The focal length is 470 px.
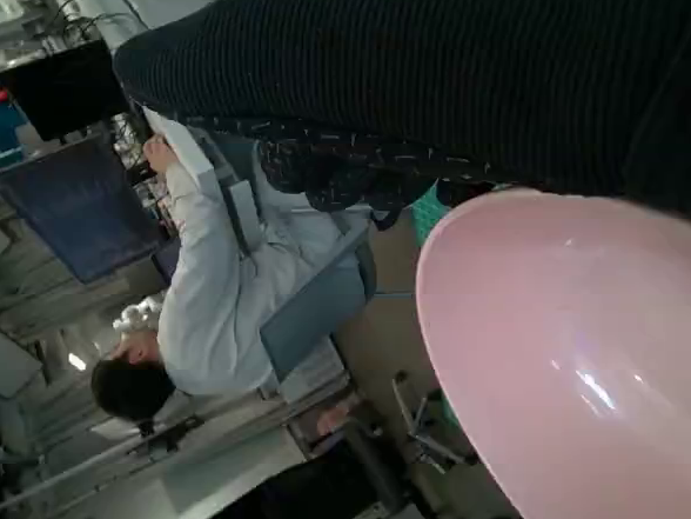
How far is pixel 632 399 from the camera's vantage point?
20.7 cm

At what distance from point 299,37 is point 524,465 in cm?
22.1

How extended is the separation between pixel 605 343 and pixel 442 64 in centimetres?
18.4

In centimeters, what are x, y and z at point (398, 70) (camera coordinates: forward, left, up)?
(6.4, -0.7, 2.6)

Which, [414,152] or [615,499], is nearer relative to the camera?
[414,152]

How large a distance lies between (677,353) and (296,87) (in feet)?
0.603

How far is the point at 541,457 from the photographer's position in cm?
22.2

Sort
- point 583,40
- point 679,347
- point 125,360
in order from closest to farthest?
point 583,40
point 679,347
point 125,360

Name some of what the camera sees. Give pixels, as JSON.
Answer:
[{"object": "person", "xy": [213, 292]}]

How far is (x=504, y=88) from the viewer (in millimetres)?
60

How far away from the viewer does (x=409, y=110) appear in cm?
6.6

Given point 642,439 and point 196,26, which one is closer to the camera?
point 196,26

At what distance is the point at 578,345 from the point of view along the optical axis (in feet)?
0.697

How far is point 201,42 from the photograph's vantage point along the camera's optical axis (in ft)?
0.250

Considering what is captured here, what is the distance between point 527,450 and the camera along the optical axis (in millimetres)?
225

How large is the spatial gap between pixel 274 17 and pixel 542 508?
9.09 inches

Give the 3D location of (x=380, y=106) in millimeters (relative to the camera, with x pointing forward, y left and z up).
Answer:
(67, -5, 22)

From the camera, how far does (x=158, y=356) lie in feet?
3.466
